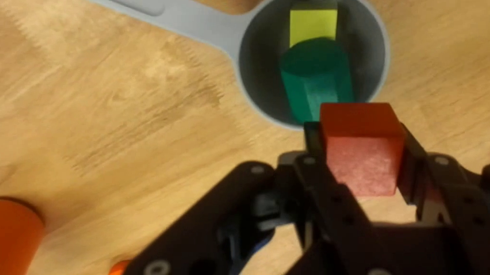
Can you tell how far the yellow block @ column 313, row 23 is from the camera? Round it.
20 cm.

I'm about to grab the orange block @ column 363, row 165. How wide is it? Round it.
3 cm.

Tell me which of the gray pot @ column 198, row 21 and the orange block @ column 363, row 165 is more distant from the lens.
The gray pot.

